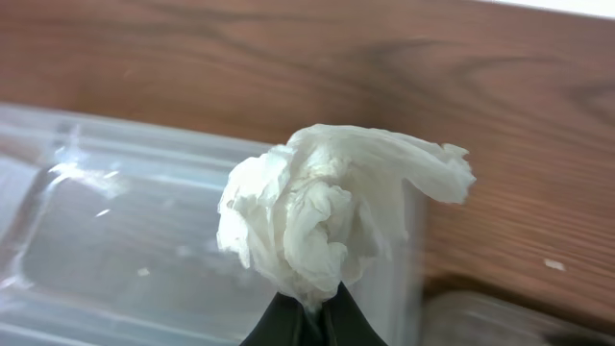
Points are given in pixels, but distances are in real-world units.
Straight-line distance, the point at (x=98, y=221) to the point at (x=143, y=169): 0.060 m.
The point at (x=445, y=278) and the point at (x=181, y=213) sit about 0.230 m from each other.
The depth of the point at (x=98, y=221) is 0.279 m.
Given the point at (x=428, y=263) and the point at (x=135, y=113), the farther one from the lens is the point at (x=135, y=113).
